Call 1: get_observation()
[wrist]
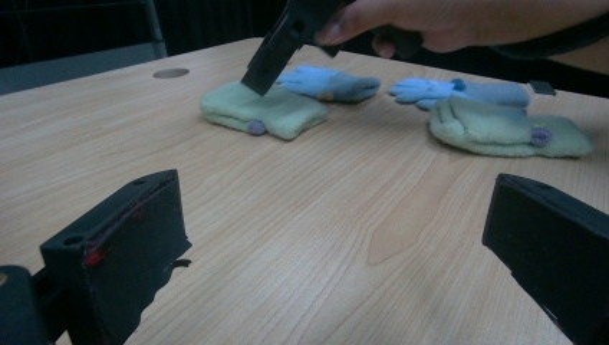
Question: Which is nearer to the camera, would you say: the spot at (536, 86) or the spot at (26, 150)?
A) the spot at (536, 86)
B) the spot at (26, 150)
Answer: B

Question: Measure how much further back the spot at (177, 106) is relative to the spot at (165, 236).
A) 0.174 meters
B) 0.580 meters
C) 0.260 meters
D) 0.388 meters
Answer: C

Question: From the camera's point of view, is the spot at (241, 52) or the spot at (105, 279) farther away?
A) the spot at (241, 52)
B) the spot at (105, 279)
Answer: A

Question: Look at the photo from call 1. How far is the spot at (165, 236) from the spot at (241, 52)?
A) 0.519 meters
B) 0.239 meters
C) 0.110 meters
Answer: A

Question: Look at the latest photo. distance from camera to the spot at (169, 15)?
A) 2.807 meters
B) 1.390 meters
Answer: B

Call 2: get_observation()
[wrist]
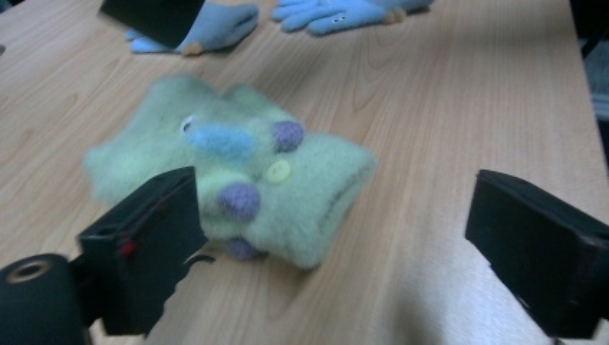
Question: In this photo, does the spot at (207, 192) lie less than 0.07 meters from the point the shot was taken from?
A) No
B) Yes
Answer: A

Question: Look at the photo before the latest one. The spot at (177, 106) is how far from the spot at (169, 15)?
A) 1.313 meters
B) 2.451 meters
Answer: A

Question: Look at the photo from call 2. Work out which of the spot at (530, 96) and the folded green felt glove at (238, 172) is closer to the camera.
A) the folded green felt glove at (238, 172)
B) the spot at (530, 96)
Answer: A

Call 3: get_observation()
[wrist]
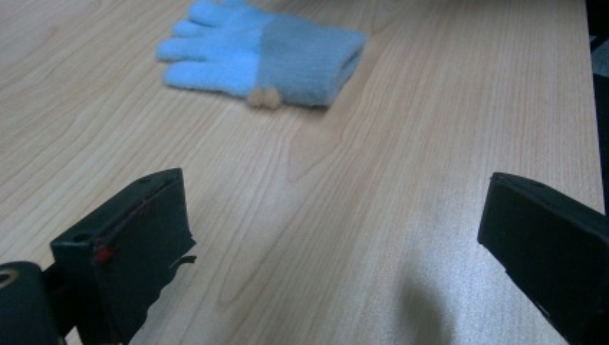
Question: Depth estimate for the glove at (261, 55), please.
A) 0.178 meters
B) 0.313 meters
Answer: A

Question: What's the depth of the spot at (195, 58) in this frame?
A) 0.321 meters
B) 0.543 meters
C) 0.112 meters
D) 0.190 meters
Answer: D

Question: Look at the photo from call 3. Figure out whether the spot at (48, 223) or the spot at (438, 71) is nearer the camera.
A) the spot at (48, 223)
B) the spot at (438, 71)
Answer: A

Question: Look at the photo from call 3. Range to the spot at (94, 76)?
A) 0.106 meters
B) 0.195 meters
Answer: B

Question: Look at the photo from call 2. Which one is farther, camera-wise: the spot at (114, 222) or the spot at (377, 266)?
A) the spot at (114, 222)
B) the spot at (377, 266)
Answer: B

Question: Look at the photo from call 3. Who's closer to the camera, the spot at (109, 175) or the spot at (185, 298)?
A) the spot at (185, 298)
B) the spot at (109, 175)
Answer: A

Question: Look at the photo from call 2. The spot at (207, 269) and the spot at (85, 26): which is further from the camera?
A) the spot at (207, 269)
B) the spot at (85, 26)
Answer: B

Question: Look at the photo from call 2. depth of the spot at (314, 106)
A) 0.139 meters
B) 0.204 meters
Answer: B

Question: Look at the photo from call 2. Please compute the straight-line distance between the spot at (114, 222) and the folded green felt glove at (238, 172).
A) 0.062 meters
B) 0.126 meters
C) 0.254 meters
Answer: A

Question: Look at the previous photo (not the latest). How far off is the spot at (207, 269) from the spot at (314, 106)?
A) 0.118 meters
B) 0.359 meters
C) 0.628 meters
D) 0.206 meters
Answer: A

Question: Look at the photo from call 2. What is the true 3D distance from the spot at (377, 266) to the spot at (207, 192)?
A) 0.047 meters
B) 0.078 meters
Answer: B

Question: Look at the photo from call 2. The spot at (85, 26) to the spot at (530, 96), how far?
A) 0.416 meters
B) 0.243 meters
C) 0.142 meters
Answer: A

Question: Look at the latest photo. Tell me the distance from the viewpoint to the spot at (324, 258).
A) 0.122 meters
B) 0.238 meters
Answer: A

